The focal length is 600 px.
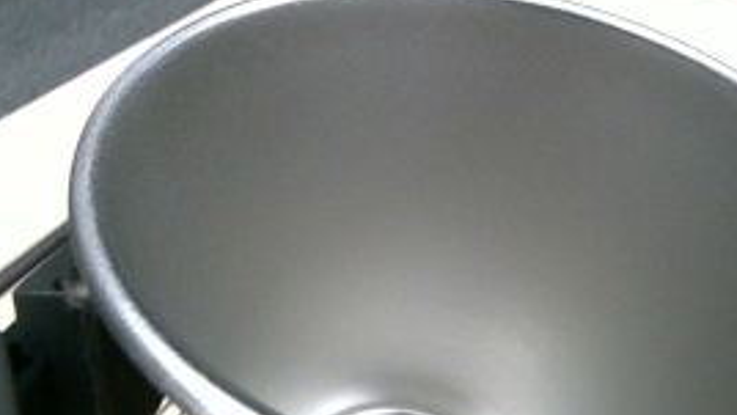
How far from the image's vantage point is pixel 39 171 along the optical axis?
0.269m

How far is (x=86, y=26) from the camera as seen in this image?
1.383 m

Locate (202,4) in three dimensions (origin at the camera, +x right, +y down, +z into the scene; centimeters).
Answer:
(-41.3, -50.8, 146.7)

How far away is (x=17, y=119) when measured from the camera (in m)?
0.289

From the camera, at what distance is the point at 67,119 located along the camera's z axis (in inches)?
11.46

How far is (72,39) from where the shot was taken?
4.416 feet

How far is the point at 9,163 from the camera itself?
27.1cm

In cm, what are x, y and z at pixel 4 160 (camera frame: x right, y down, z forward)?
(-16.2, -2.1, 27.2)

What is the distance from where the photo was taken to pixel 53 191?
263mm

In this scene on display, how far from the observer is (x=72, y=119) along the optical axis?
0.291 meters

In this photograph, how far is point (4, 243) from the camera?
0.244m
